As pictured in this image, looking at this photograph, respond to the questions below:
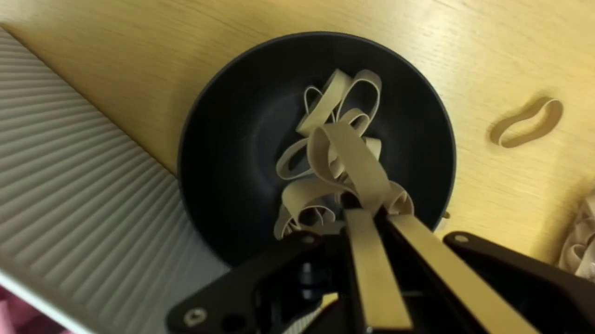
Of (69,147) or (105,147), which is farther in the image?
(105,147)

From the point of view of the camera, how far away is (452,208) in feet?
0.97

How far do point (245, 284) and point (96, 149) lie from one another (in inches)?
7.13

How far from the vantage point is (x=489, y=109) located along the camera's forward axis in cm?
26.5

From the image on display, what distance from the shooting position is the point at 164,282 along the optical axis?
185mm

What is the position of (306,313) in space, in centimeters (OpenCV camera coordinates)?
(0.2, 5.0, 11.6)

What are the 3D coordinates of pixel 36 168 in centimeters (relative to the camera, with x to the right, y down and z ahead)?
(-13.2, 0.0, 17.2)

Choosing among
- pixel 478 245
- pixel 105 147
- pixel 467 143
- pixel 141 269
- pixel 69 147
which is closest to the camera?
pixel 478 245

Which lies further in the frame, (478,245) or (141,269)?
(141,269)

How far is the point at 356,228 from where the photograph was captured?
0.413ft

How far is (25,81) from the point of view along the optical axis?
21.6 centimetres

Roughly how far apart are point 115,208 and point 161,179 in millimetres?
64

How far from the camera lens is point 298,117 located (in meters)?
0.26

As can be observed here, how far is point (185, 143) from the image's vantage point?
0.669ft

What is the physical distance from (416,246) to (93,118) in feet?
0.78

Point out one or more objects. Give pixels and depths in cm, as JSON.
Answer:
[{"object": "black bowl", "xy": [246, 102], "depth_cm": 24.3}]

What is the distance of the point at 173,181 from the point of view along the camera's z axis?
273 millimetres

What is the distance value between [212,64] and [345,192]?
15.1 centimetres
